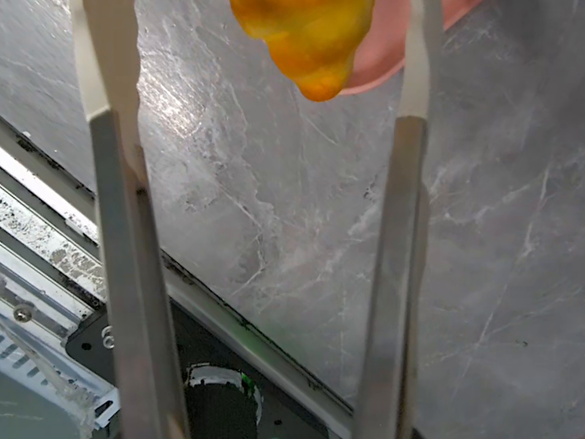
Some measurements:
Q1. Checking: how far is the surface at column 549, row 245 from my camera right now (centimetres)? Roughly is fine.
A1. 32 centimetres

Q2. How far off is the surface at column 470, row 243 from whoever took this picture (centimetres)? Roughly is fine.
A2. 31 centimetres

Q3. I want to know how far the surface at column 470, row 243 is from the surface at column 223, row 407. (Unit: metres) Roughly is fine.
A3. 0.19 metres

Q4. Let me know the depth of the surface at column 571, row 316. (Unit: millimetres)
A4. 356 millimetres

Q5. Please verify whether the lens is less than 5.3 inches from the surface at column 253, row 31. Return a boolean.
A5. False

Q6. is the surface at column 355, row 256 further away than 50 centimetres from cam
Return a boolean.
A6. False

